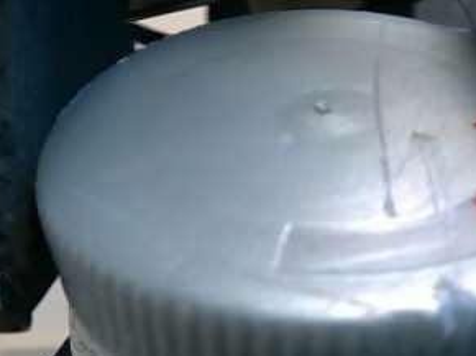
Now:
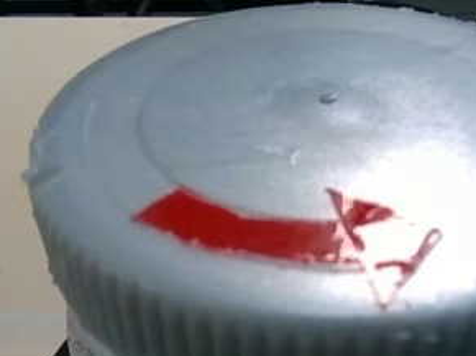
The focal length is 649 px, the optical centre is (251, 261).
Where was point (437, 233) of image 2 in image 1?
moved
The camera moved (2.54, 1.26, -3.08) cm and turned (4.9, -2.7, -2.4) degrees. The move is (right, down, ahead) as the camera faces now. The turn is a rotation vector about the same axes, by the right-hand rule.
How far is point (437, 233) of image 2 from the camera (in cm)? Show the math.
Match in image 1: it moved, so can't triangulate
Depth ≈ 5.7 cm
